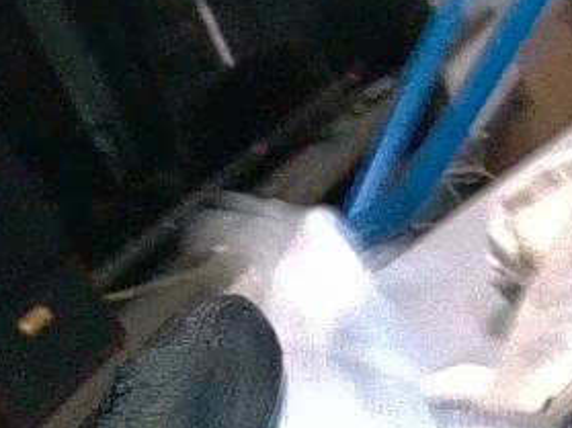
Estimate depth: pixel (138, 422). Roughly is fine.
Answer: About 7 centimeters.
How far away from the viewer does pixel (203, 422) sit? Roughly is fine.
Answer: About 7 centimeters.
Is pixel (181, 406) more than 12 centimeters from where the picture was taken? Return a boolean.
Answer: False
